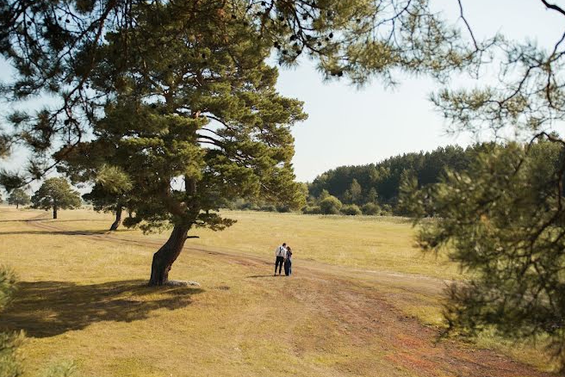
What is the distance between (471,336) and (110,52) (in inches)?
194

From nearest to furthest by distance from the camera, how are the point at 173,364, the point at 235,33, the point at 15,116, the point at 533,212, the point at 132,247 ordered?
the point at 533,212
the point at 15,116
the point at 235,33
the point at 173,364
the point at 132,247

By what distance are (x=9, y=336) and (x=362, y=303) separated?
48.9 ft

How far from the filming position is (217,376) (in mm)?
9329

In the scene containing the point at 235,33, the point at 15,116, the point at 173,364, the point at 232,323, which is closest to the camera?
the point at 15,116

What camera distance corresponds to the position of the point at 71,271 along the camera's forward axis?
21857 millimetres

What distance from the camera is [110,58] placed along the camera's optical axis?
17.5ft

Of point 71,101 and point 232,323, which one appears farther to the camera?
point 232,323

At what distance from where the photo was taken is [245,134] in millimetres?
15074

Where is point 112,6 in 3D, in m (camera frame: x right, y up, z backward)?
(-1.95, 2.08, -4.76)

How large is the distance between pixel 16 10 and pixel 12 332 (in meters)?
3.20

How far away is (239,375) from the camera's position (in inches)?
372

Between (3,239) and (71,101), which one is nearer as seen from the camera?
(71,101)

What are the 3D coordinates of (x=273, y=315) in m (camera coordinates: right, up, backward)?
(-0.33, -4.34, -14.80)

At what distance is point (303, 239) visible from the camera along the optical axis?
39.4 meters

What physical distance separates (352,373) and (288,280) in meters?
10.6

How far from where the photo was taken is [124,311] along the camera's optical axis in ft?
47.0

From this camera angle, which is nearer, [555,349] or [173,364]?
[555,349]

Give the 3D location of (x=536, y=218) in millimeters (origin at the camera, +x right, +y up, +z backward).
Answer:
(1524, -177, -2693)

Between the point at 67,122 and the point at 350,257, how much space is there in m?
25.3

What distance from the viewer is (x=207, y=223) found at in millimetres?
15579

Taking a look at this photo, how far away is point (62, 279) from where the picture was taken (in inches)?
779

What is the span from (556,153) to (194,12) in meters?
4.29
